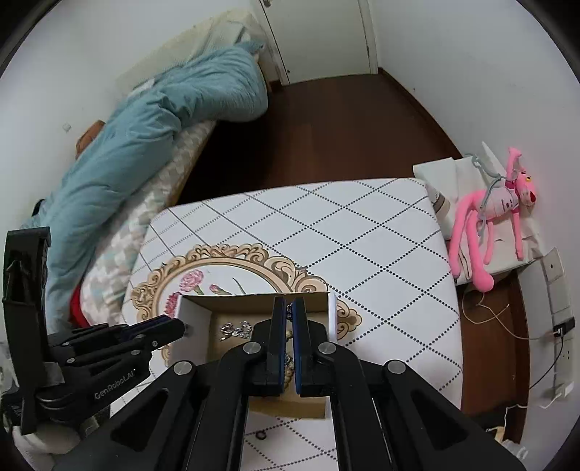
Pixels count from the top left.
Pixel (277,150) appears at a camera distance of 1167 mm.
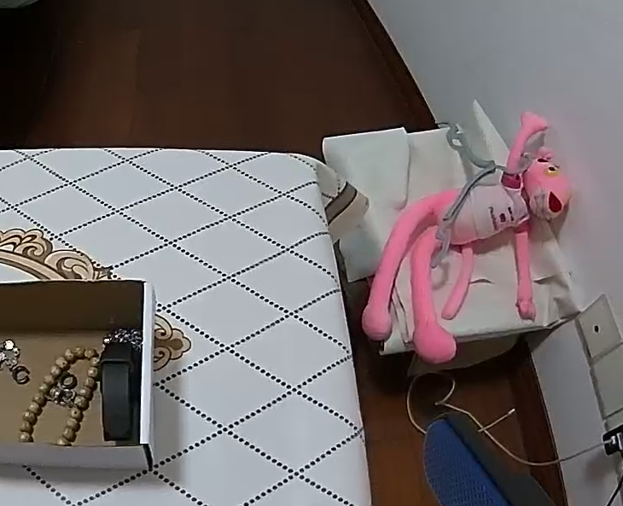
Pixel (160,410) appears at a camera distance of 366 mm.
